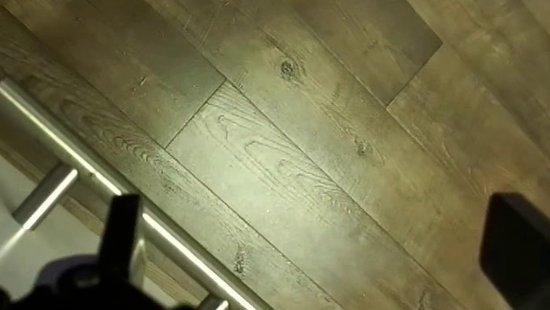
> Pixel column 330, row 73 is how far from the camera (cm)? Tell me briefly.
From the lens, pixel column 330, row 73 is about 107.3 centimetres away.
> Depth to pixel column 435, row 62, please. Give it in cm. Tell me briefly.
Measured from the camera, pixel column 435, row 62 is 113.0 centimetres away.
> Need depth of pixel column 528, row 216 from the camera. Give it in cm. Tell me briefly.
Pixel column 528, row 216 appears at a camera distance of 15.1 centimetres.
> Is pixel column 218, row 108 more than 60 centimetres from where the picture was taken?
Yes
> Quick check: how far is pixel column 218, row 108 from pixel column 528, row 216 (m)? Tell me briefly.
Pixel column 218, row 108 and pixel column 528, row 216 sit about 0.888 metres from each other.
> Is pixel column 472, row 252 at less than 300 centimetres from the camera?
Yes
